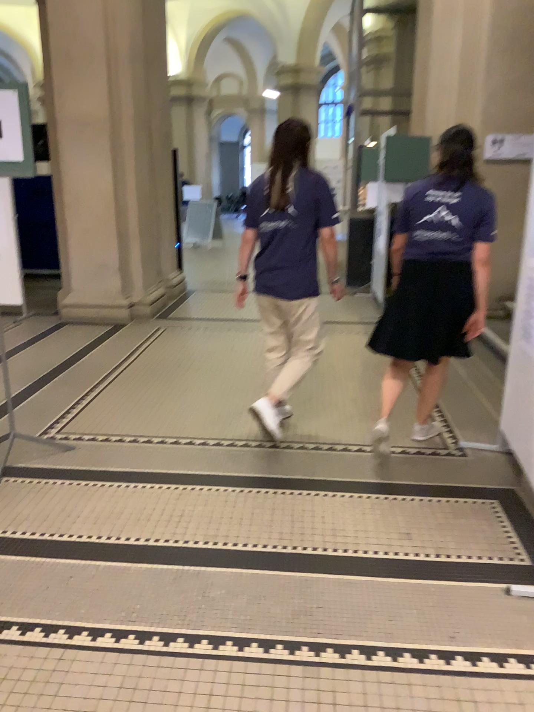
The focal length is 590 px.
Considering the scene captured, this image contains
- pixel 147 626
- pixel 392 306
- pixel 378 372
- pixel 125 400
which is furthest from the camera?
pixel 378 372

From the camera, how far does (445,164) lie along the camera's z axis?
279 centimetres

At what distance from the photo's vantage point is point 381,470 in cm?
293

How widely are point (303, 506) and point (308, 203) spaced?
4.84 feet

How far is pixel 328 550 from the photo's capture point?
2.29 meters

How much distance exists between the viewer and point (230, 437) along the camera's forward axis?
3.30 m

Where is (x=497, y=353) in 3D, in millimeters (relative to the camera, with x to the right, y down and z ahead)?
(1815, 40, 4617)

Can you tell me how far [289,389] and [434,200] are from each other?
166 cm

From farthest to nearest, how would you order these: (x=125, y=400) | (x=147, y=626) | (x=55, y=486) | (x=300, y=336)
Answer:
1. (x=125, y=400)
2. (x=300, y=336)
3. (x=55, y=486)
4. (x=147, y=626)

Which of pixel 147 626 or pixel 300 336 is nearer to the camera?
pixel 147 626

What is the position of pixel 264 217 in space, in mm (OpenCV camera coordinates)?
(-9, -693, 3117)

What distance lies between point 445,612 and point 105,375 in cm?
296

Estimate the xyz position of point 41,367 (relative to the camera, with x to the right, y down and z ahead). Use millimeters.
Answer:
(-1684, 142, 4434)

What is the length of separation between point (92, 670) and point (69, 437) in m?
1.72

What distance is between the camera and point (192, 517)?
8.30 ft

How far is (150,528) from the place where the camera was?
2.44 meters

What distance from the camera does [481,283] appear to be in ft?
9.45

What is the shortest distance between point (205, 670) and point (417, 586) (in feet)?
2.65

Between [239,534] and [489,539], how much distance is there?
1.00 m

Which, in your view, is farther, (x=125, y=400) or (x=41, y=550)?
(x=125, y=400)

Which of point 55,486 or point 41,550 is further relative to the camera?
point 55,486

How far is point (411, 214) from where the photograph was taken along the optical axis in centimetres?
293

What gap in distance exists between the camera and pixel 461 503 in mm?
2637
